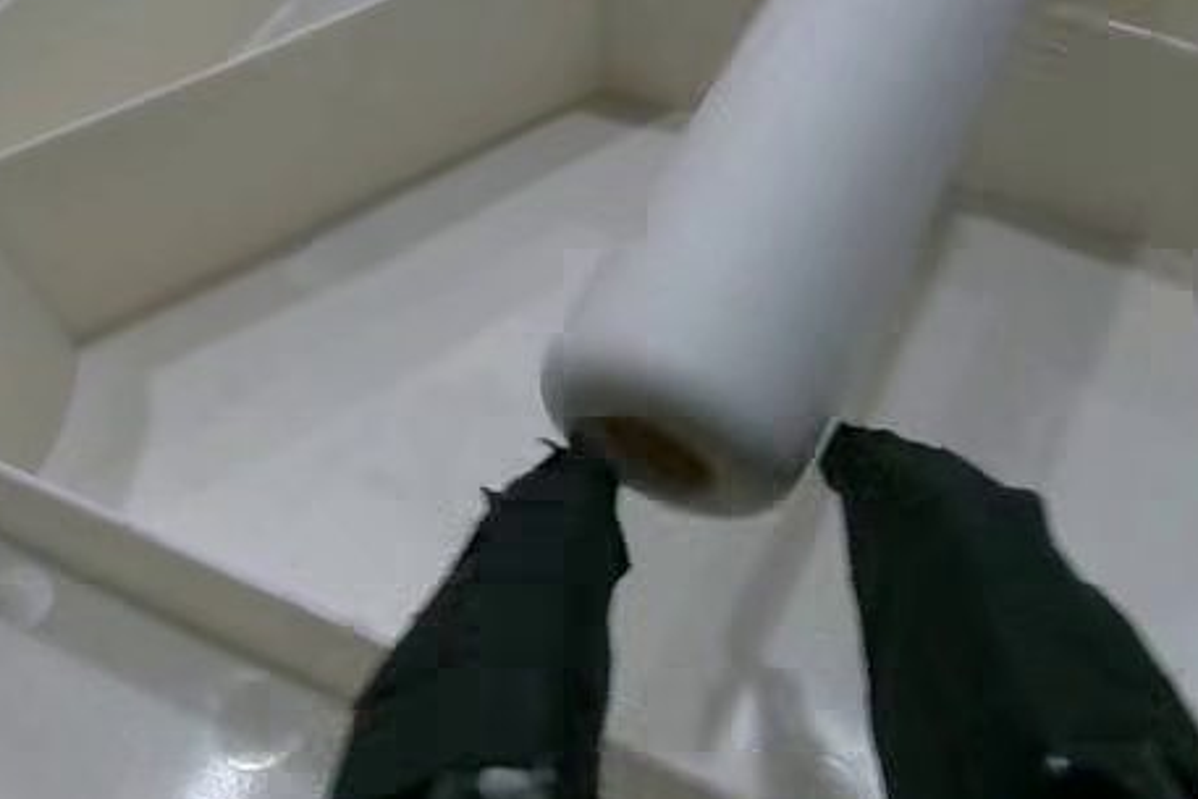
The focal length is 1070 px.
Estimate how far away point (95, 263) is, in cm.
19.2
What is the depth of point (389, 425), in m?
0.186
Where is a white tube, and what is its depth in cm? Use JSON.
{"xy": [703, 360], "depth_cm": 9.3}
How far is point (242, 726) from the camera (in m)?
0.150
